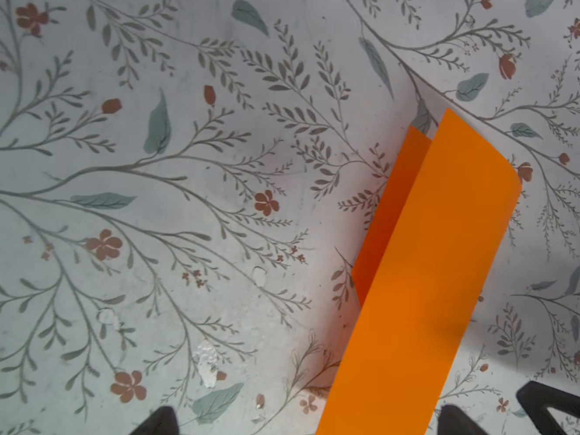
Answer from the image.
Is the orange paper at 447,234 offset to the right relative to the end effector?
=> yep
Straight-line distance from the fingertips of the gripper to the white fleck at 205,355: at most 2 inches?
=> nope
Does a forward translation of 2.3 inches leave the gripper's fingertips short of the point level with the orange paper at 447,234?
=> yep
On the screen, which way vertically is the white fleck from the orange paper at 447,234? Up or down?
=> down
